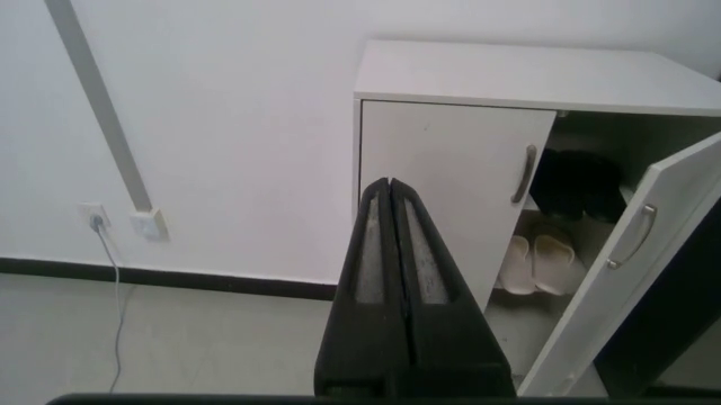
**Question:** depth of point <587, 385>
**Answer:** 39.1 inches

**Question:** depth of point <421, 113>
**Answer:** 19.7 inches

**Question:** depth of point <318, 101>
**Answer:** 32.2 inches

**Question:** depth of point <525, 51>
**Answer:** 26.8 inches

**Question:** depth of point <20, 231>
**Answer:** 45.0 inches

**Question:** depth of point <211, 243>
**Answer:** 43.6 inches

